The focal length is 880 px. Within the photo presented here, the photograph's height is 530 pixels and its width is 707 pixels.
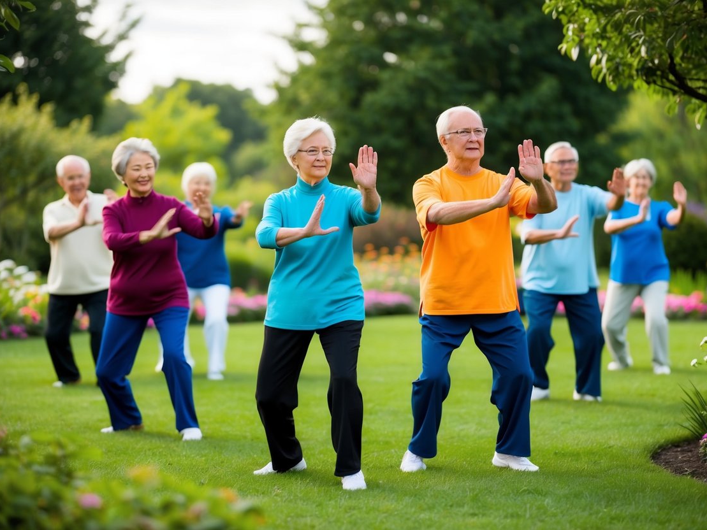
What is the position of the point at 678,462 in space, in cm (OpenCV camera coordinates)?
(219, 134, 591)

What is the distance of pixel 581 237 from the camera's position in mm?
8142

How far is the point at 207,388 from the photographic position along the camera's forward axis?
30.7 feet

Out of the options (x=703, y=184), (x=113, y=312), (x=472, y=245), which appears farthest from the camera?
(x=703, y=184)

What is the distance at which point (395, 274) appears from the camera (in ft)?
66.9

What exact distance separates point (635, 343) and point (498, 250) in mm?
8177

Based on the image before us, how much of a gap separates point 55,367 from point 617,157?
2614 cm

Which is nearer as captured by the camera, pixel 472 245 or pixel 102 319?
pixel 472 245

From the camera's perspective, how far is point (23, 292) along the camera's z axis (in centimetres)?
1401

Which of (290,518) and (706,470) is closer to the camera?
(290,518)

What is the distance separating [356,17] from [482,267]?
2763 cm

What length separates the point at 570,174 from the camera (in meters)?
8.13

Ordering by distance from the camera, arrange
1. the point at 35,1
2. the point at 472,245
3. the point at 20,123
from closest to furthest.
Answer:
the point at 472,245
the point at 20,123
the point at 35,1

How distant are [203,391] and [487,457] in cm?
392

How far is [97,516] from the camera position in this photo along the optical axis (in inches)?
112

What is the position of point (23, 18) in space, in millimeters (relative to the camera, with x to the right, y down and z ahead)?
(-10204, -7629, 27117)

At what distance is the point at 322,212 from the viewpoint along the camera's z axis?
5.28m

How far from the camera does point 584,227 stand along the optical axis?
820cm

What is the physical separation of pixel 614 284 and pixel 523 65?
22.6 meters

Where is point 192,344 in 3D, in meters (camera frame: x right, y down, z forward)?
(-2.50, 1.24, 13.65)

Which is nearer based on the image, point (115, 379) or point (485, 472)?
point (485, 472)

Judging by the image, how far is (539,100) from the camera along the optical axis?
29.2 m

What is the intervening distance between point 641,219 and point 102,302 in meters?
5.56
